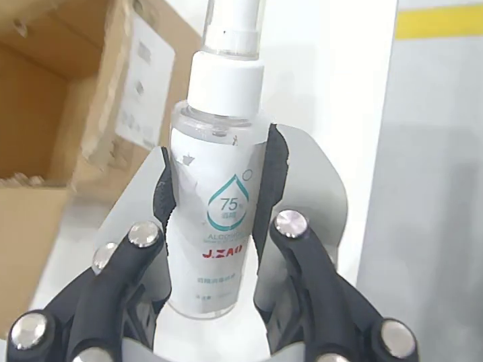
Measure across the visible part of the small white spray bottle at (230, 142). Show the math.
True span ≈ 3.4 cm
Endpoints: (171, 134), (264, 148)
Apparent span = sqrt((264 - 171)^2 + (148 - 134)^2) = 94 px
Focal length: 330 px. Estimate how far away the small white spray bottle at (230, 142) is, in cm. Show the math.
Distance from the camera = focal length * true span / apparent span = 330 * 3.4 / 94 = 11.9 cm
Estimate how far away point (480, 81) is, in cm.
78.5
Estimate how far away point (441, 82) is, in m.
0.832
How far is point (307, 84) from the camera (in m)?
0.360
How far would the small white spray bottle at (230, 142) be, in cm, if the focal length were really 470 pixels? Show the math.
Distance from the camera = focal length * true span / apparent span = 470 * 3.4 / 94 = 17.0 cm
